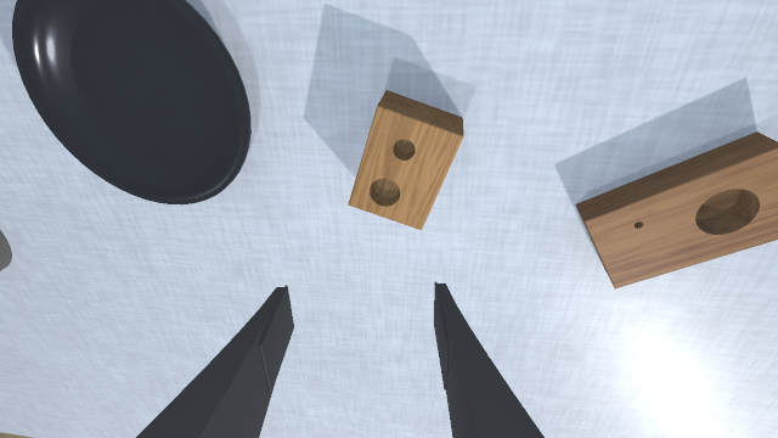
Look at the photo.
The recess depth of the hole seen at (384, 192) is 0.4 inches.
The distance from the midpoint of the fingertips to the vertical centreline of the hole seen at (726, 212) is 6.9 inches.
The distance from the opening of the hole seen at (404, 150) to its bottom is 0.4 inches.
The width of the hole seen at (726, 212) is 1.1 inches.
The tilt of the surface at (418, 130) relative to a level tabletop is 0°.
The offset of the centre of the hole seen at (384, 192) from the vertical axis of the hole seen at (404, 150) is 1.1 inches.
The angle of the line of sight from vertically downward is 33°.
